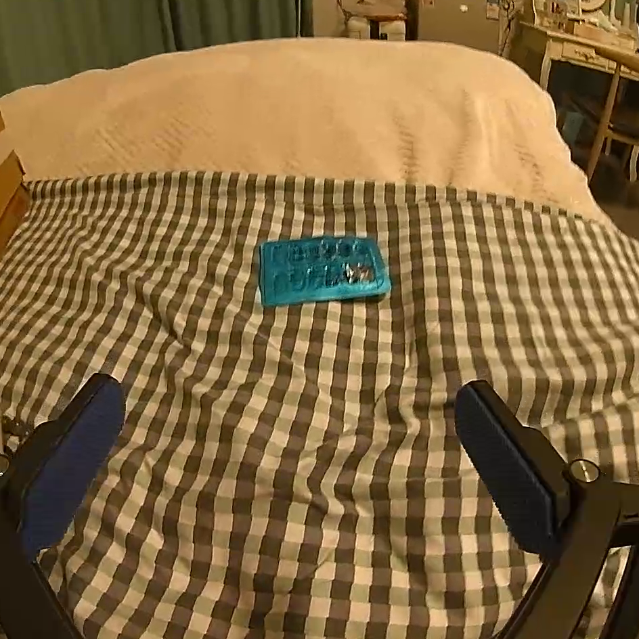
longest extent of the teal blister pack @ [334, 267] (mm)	97
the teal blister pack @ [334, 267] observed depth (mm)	318
